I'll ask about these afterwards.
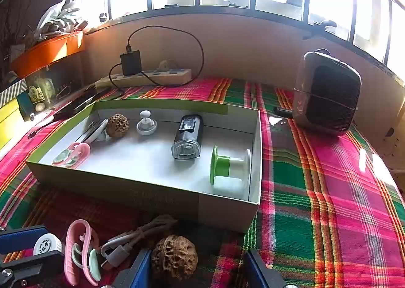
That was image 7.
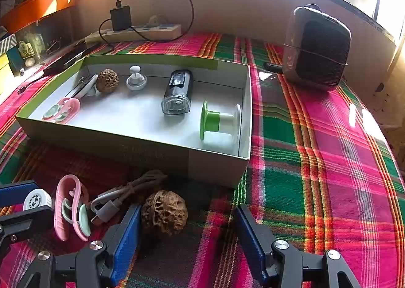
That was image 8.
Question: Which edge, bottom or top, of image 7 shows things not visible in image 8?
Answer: Top

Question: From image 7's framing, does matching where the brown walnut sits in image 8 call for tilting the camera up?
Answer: No

